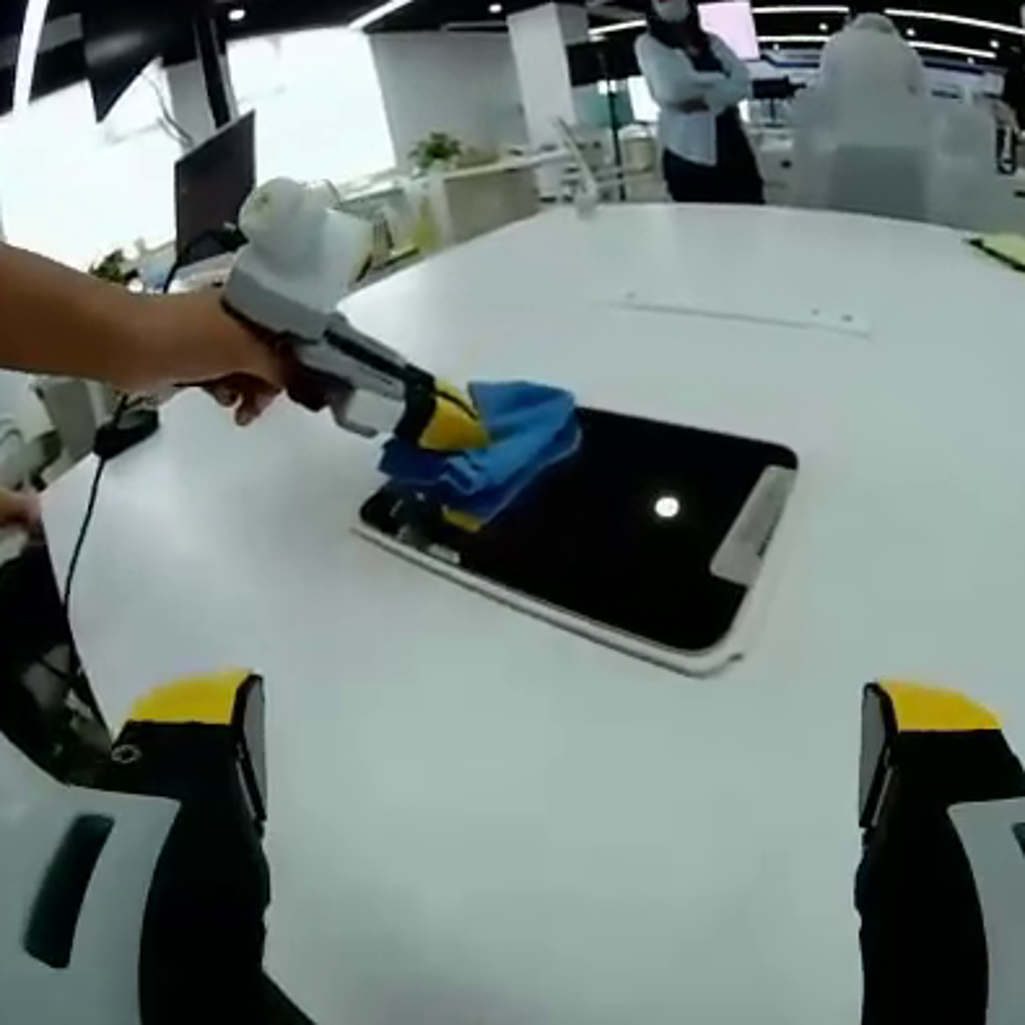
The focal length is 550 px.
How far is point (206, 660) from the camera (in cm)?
23.8
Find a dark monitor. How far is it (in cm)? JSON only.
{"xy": [214, 180], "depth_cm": 72.6}
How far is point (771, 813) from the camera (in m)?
0.142
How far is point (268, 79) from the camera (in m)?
3.671
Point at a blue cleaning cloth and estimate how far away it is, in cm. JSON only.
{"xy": [533, 421], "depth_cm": 34.6}
